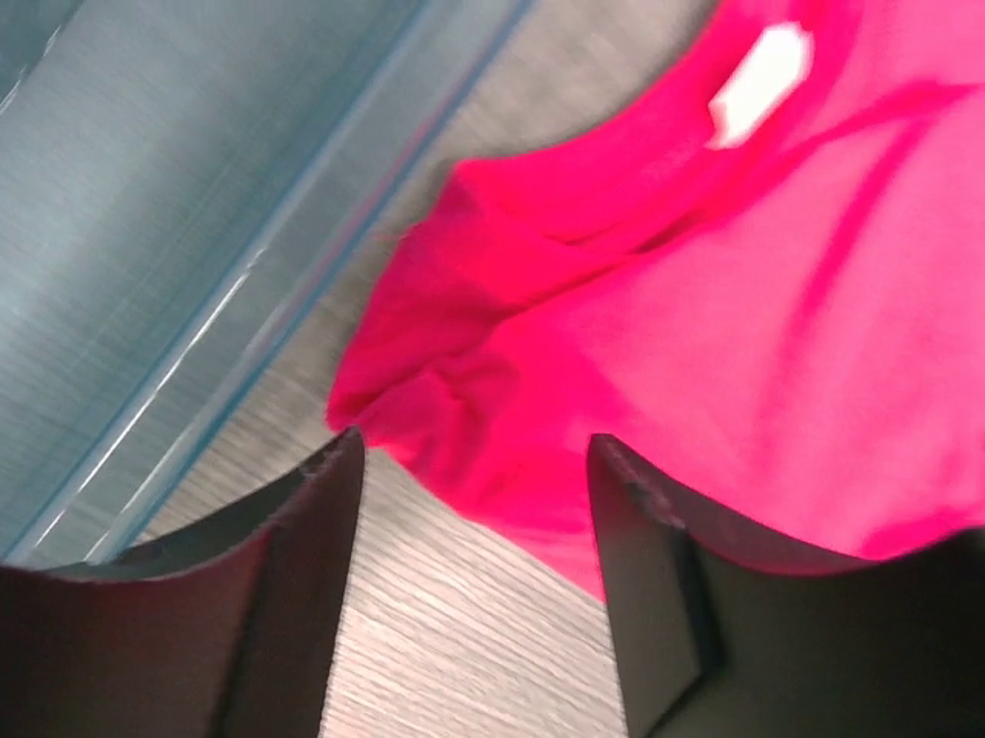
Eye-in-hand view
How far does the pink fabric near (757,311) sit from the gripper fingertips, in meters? about 0.114 m
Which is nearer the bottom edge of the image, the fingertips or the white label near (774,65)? the fingertips
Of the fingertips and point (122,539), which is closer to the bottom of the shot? point (122,539)
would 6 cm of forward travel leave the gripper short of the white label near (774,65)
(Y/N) Y
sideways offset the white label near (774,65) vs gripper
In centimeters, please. 8.1 cm to the right
